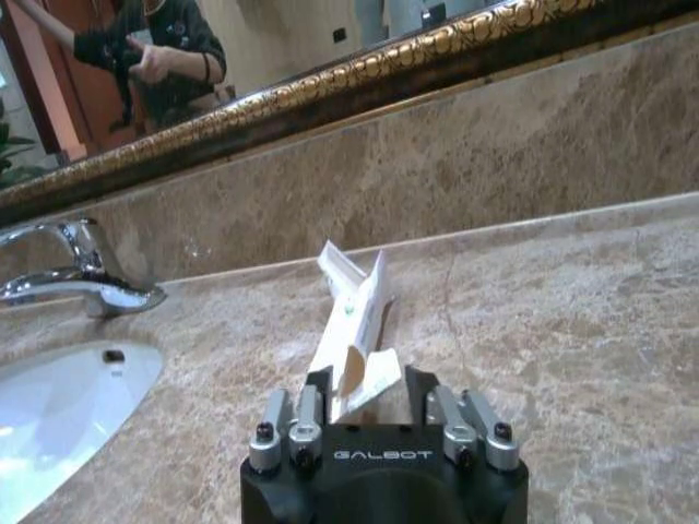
Relative to the camera, pixel (293, 311) sits at a depth of 15 in.
Relative to the camera, pixel (227, 147) sits at a depth of 20 in.
Relative to the camera, pixel (48, 190) sits at a depth of 24 in.
Relative to the camera, pixel (252, 333) sits at a depth of 15 in.
